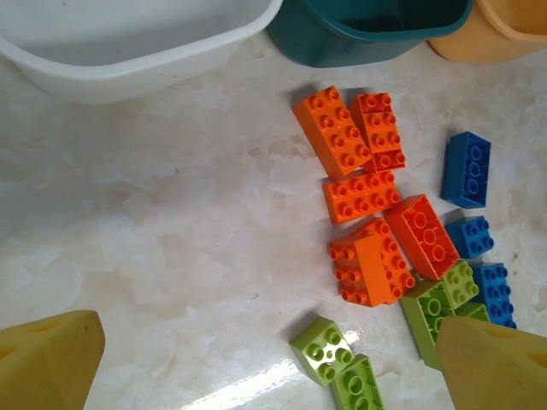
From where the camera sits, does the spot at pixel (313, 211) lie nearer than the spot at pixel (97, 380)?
No
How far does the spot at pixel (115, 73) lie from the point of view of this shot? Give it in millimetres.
151
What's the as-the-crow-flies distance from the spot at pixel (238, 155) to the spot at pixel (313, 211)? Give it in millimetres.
70
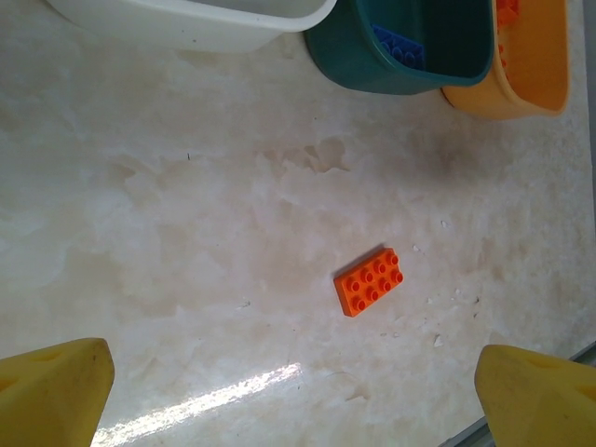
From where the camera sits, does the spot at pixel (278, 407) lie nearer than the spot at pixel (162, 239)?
No
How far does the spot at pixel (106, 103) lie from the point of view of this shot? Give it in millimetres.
196
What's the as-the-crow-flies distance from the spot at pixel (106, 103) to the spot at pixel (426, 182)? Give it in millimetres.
280
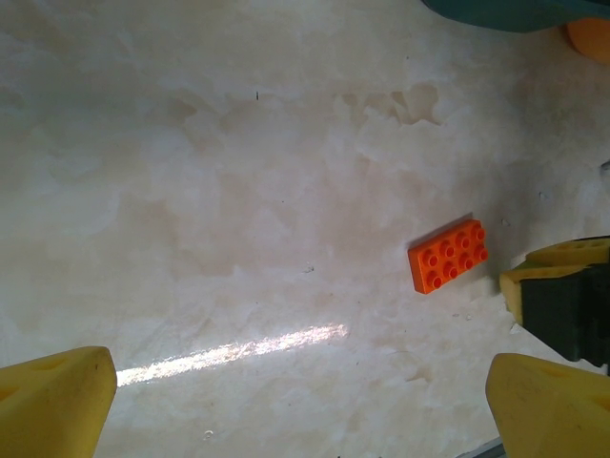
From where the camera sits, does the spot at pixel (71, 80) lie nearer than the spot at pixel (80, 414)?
No
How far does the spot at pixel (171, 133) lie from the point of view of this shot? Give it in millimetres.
177
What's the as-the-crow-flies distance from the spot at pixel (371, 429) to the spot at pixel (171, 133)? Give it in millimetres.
231
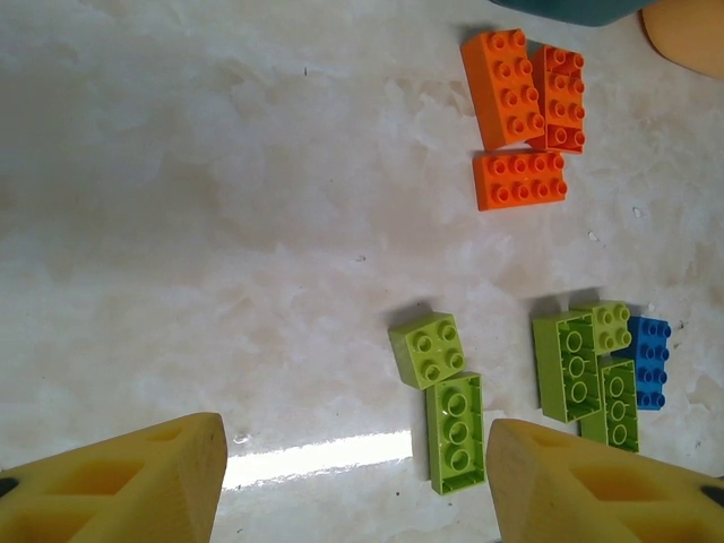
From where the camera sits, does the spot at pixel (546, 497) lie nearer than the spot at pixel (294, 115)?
Yes
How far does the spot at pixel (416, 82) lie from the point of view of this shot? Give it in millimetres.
253
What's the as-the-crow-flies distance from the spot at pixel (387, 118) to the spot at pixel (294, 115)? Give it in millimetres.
53
